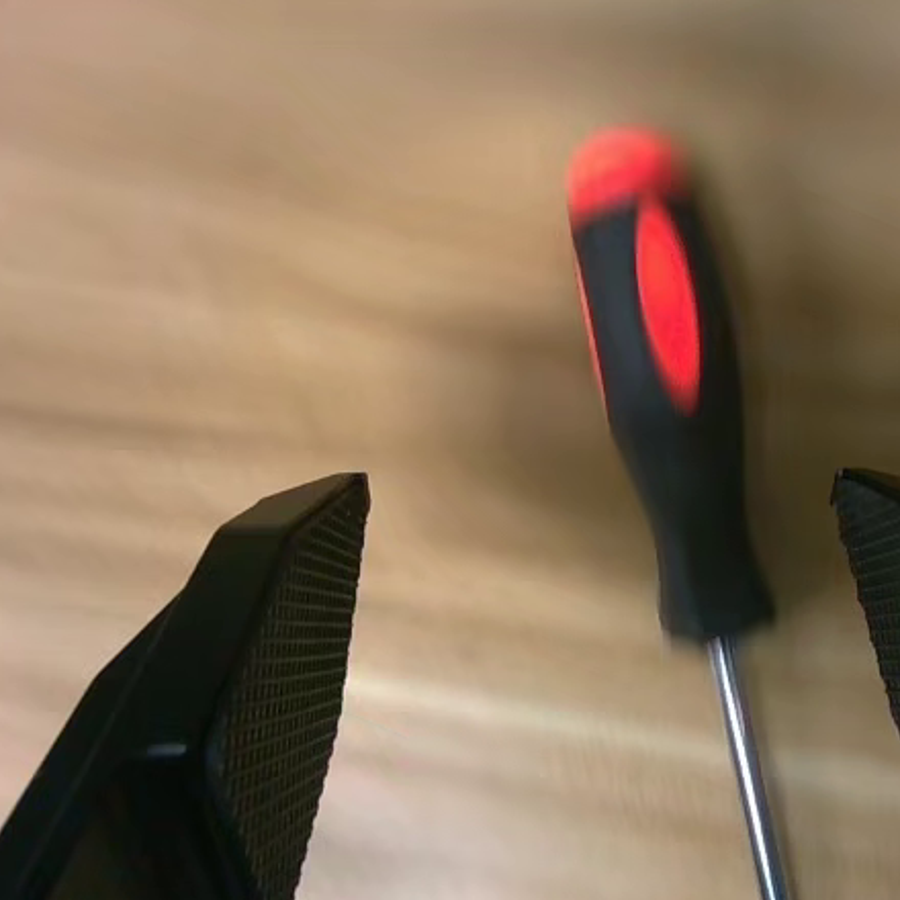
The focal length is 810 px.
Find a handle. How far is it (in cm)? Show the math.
Location: (663, 403)
Endpoints: (603, 398), (740, 373)
Span in the image = √((740 − 603)² + (398 − 373)²) = 139 px
Physical span ≈ 2.4 cm
Distance = focal length × physical span ÷ span in the image = 810 × 2.4 ÷ 139 = 14.0 cm
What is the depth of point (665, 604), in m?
0.14
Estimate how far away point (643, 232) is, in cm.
13.5
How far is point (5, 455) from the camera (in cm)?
15.8
